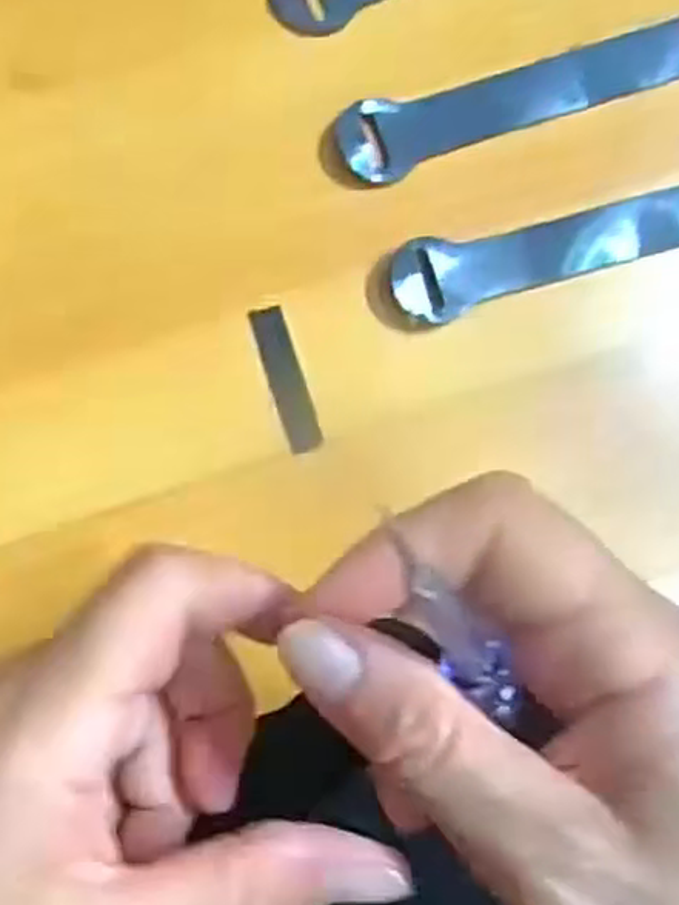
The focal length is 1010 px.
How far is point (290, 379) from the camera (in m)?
0.316
